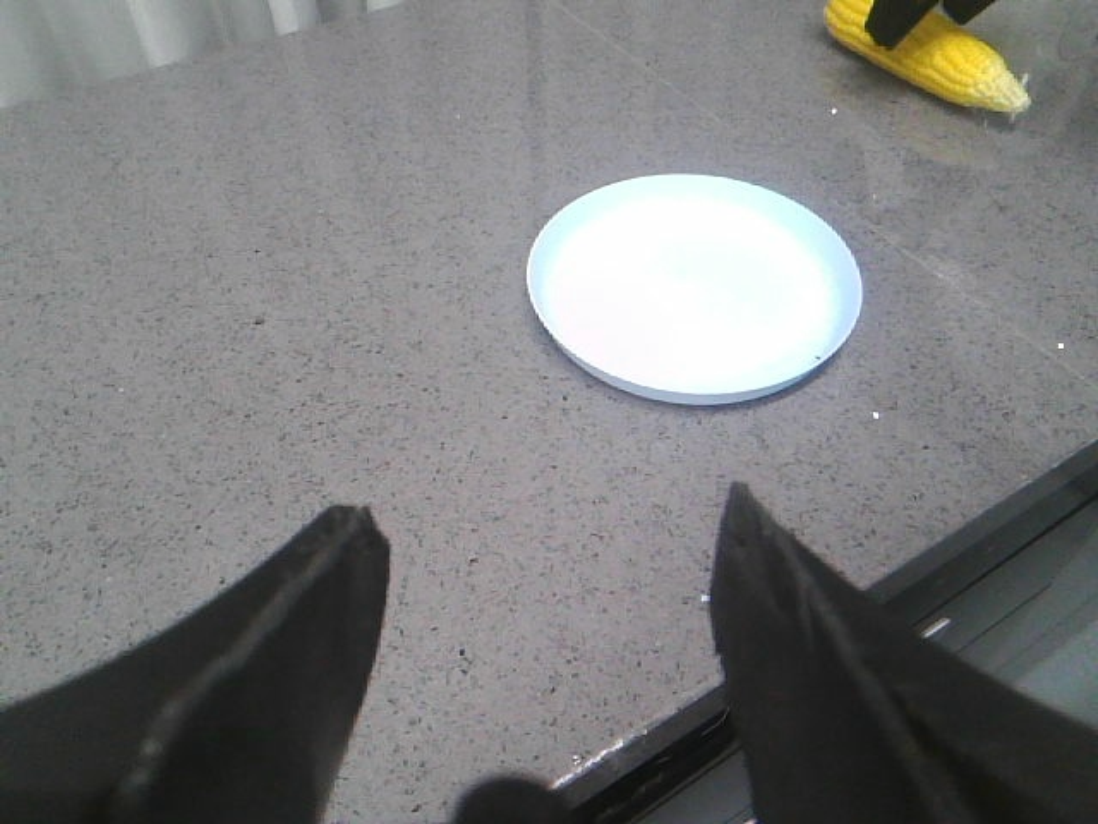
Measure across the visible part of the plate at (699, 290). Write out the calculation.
Real span ~ 17.9 cm
Opposite edges: (529, 290), (860, 290)
Apparent span = 860 - 529 = 331 px
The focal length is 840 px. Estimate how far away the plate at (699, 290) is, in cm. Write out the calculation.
Depth = focal length * real span / apparent span = 840 * 17.9 / 331 = 45.4 cm
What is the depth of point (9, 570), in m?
0.372
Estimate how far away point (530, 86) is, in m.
0.645
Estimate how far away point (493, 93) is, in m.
0.641
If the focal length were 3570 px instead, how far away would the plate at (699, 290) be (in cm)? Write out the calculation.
Depth = focal length * real span / apparent span = 3570 * 17.9 / 331 = 193.1 cm
